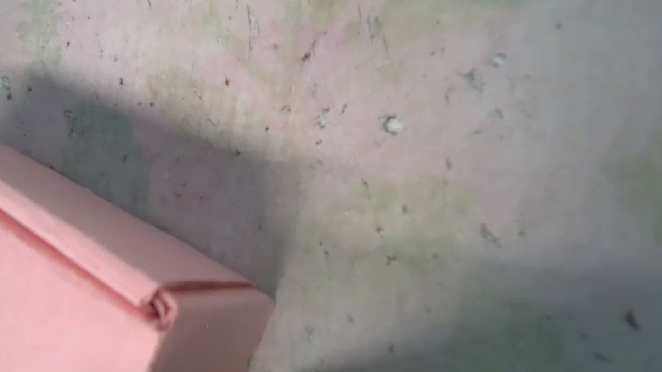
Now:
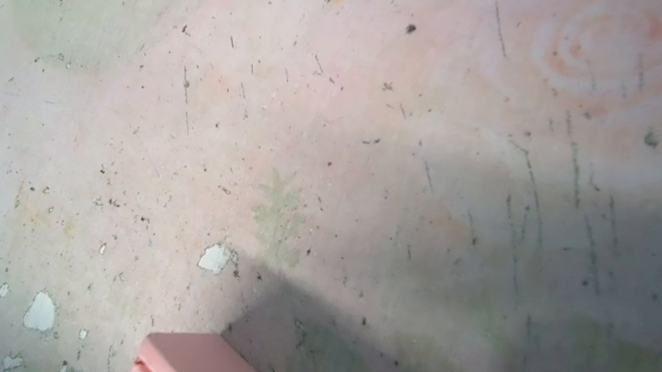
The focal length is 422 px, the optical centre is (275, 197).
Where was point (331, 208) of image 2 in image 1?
out of view
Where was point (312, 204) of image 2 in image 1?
[66, 0]
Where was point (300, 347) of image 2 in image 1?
[71, 133]
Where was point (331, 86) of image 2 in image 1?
out of view
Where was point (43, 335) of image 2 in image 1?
out of view
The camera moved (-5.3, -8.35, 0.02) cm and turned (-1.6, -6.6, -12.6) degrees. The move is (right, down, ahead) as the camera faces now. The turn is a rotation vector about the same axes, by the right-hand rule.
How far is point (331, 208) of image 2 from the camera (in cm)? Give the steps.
In image 1: out of view, so can't triangulate
Depth ≈ 14.8 cm
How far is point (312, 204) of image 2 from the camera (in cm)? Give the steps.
In image 1: (66, 0)
Lens distortion: small, but non-square pixels can throw off triangulation
Depth ≈ 15.1 cm
